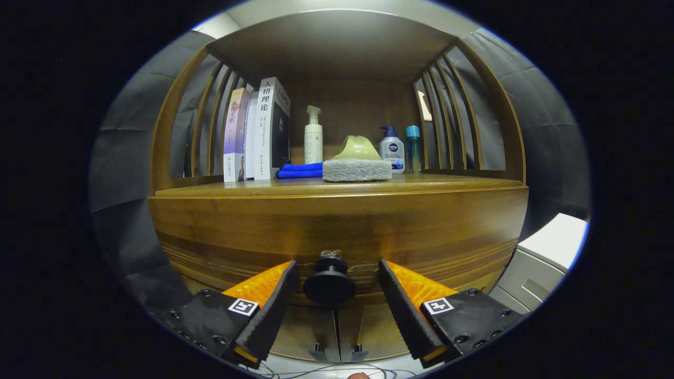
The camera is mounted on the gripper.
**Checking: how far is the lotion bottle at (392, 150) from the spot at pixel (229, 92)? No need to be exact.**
Approximately 45 cm.

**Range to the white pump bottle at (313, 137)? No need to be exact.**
About 37 cm.

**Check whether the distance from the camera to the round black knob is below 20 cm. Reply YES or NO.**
YES

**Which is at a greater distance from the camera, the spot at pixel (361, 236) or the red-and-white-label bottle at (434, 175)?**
I don't see any red-and-white-label bottle in this image.

